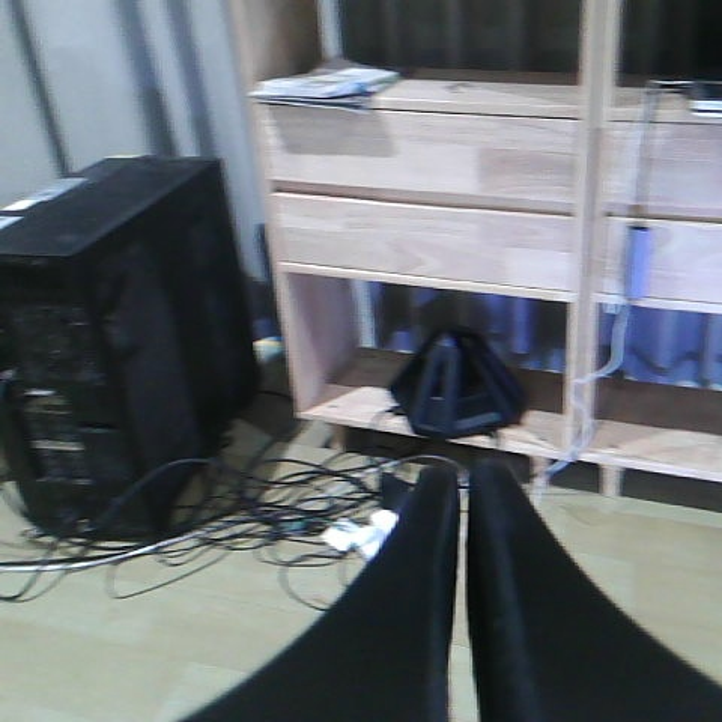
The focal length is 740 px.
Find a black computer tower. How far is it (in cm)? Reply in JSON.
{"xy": [128, 364], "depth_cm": 129.4}
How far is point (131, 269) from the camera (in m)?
1.288
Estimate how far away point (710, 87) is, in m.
1.161
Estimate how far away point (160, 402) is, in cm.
140.1
